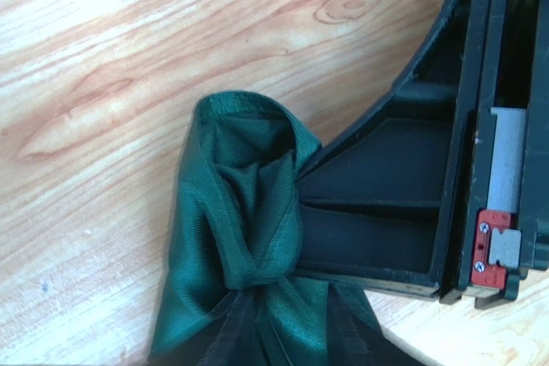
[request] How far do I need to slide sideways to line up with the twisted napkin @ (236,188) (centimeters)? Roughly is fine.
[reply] 2 to the left
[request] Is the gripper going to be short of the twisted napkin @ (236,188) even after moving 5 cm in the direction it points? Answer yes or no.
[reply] No
